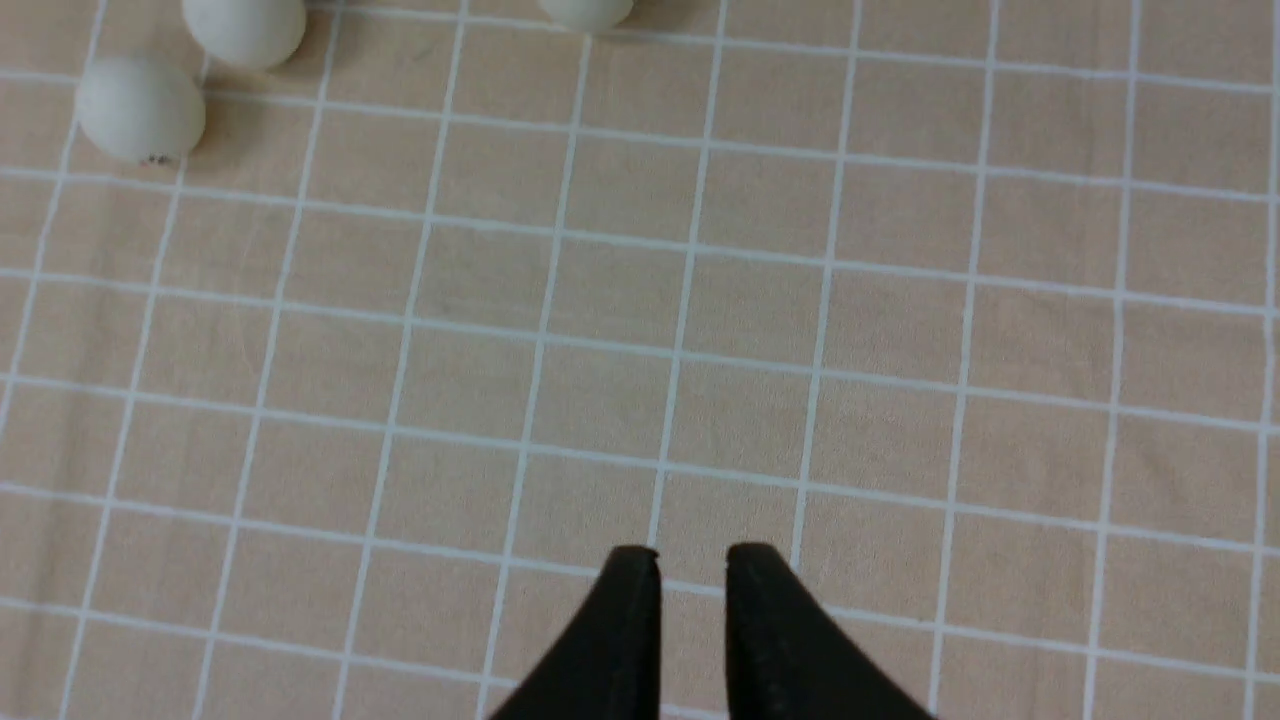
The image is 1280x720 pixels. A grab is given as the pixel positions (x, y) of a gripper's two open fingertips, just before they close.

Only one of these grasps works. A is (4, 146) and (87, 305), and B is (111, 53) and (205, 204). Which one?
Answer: B

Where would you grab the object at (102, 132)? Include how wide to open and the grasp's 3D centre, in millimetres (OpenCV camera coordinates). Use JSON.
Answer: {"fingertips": [[151, 33], [156, 213]], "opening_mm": 69, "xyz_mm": [-184, -92, 331]}

